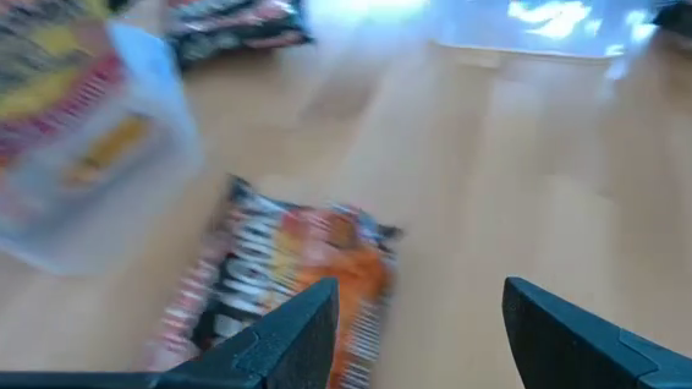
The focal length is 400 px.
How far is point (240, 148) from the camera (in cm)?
29.5
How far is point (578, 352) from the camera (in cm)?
7.0
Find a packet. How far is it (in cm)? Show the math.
Location: (217, 25)
Edges: (168, 33), (308, 33)
Apparent size = 308 - 168 = 140 px
True size ≈ 11.7 cm
Depth = focal length × true size / apparent size = 400 × 11.7 / 140 = 33.4 cm
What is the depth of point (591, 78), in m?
0.347
